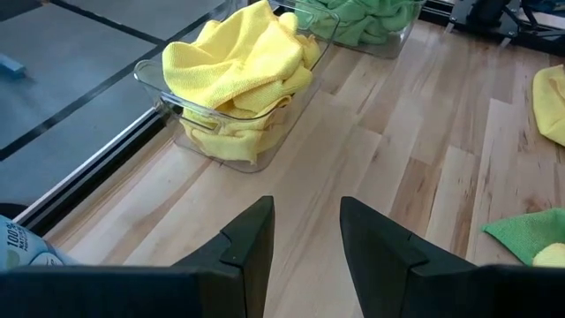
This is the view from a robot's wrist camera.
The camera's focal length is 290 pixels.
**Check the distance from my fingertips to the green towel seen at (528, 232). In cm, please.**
My estimate: 33.0 centimetres.

